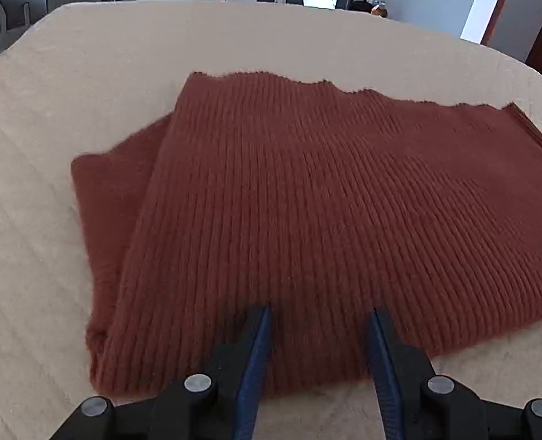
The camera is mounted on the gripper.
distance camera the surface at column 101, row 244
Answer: Roughly 14 cm
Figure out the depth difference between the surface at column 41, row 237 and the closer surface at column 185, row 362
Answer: Roughly 4 cm
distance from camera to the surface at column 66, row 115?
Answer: Roughly 23 cm
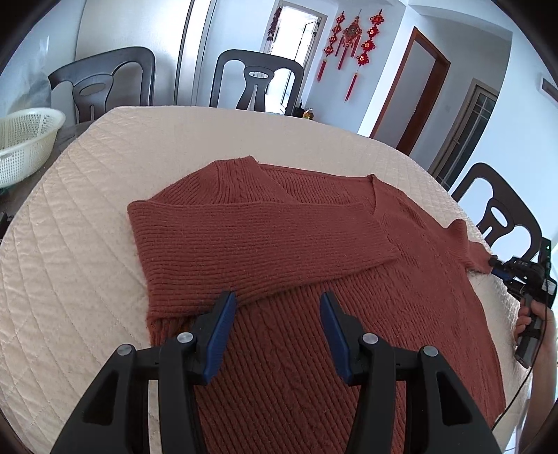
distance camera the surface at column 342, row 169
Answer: Roughly 34 cm
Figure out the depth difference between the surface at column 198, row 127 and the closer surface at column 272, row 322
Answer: Roughly 20 cm
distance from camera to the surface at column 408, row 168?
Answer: Roughly 48 cm
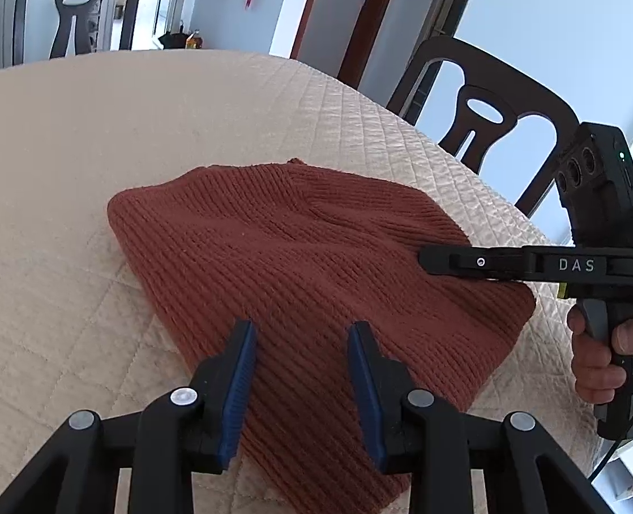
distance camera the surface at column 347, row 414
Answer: Roughly 12 cm
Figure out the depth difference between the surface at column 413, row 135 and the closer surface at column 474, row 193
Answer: Roughly 8 cm
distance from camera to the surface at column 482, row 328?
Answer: Roughly 17 cm
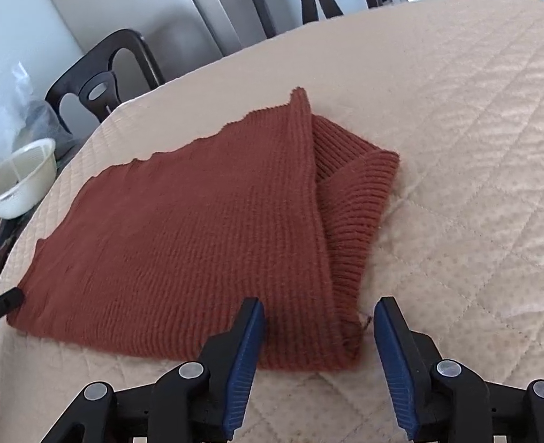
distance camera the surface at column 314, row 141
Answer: Roughly 20 cm
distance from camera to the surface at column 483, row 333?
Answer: Roughly 10 cm
